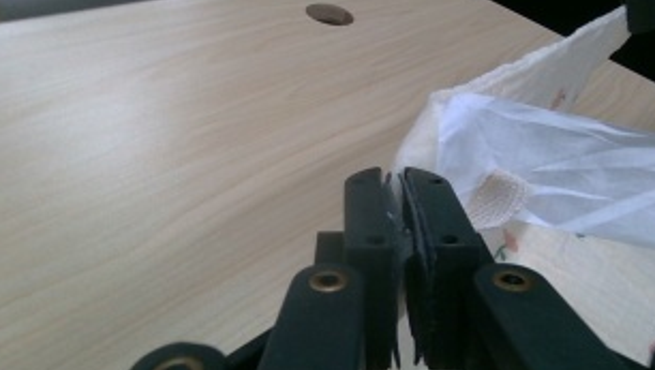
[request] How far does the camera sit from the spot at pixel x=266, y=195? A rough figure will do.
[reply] The z-distance from the camera to the spot at pixel x=266, y=195 is 27 centimeters.
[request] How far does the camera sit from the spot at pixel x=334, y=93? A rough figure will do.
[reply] The z-distance from the camera to the spot at pixel x=334, y=93 is 36 centimeters.
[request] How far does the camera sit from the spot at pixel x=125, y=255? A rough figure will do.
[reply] The z-distance from the camera to the spot at pixel x=125, y=255 is 23 centimeters.
